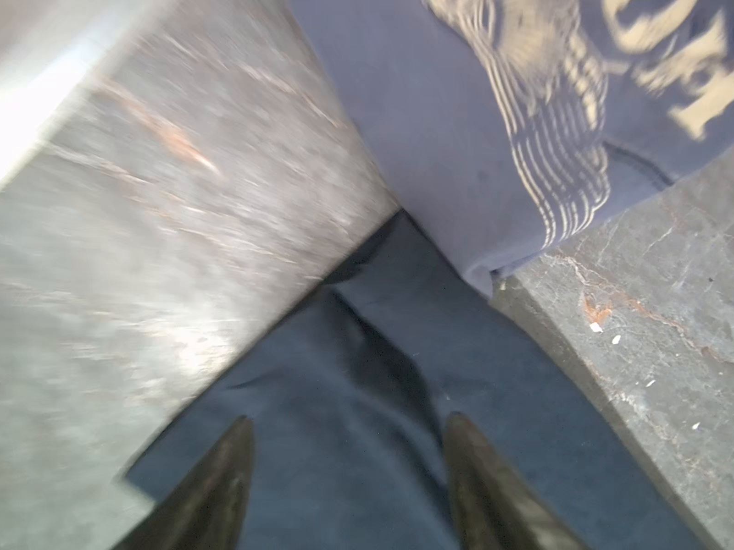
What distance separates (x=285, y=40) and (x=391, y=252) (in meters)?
0.115

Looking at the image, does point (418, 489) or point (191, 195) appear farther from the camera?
point (418, 489)

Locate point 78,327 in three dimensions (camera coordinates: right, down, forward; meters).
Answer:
(-0.158, 0.027, 0.159)

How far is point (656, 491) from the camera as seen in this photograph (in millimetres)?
188

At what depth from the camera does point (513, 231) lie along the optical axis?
145 mm

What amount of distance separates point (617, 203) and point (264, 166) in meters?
0.167

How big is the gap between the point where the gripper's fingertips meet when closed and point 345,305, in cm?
8.1

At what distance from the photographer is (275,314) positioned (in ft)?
0.550

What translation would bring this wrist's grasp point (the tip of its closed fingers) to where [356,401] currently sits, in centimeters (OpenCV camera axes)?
(0.0, 1.8, 8.0)

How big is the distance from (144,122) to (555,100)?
0.198m

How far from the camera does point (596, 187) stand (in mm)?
140

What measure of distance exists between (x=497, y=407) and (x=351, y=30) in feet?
0.625

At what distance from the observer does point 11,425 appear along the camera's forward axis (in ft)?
0.530

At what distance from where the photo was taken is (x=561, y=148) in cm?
14.2

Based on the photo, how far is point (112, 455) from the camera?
0.169 meters

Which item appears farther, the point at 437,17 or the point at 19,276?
the point at 19,276

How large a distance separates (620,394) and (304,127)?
0.229m

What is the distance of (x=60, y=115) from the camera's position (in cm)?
14.8

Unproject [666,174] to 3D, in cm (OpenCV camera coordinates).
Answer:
(12.6, -4.0, 13.7)

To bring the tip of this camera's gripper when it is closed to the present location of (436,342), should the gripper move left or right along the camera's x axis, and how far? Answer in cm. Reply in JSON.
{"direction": "right", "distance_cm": 4.4}

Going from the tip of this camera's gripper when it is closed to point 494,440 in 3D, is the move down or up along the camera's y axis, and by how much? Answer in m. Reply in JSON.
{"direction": "down", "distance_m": 0.036}

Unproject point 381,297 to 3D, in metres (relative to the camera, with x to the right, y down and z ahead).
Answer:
(0.008, 0.011, 0.167)

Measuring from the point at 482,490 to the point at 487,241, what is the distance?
9.9 cm

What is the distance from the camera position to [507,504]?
6.4cm
